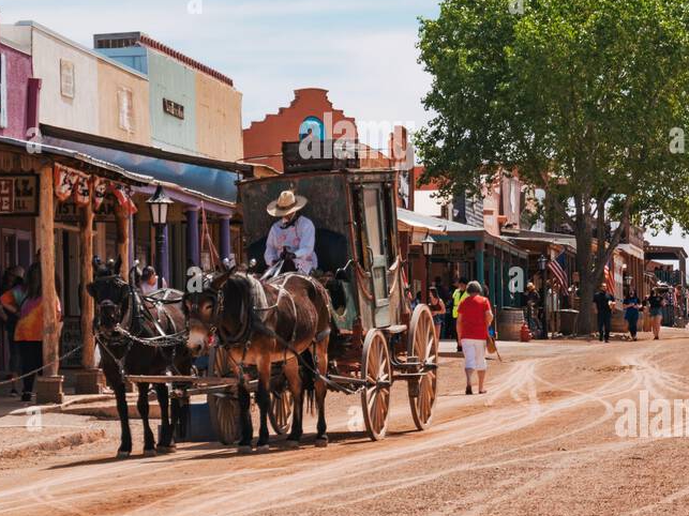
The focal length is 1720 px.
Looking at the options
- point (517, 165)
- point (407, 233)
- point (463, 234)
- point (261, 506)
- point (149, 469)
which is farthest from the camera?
point (517, 165)

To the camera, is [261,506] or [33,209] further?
[33,209]

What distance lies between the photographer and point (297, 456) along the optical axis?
52.7 feet

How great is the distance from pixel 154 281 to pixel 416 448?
356cm

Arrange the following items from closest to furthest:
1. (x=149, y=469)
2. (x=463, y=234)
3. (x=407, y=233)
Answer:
(x=149, y=469) → (x=407, y=233) → (x=463, y=234)

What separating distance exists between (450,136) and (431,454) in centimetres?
4884

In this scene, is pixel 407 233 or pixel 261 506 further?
pixel 407 233

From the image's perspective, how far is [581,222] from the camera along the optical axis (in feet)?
200

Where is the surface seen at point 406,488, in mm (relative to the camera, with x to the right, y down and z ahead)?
(469, 1740, 13019)

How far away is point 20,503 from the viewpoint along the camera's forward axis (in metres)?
13.1

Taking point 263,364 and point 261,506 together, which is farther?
point 263,364

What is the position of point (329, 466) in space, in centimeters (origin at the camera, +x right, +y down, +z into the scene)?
(-13, 180, 1496)

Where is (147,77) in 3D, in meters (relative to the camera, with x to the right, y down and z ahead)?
(-4.79, -4.39, 41.62)

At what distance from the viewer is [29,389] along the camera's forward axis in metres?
24.2

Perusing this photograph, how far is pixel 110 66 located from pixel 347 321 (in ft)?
70.9

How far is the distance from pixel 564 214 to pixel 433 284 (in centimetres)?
715

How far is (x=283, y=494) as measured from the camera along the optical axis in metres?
12.8

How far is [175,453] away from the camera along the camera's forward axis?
17.1m

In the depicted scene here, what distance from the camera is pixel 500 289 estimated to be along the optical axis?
6296cm

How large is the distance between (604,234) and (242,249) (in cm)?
4690

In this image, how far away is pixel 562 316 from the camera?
58.3 m

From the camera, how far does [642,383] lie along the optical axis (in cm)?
2764

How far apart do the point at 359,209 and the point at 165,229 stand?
12.4 m
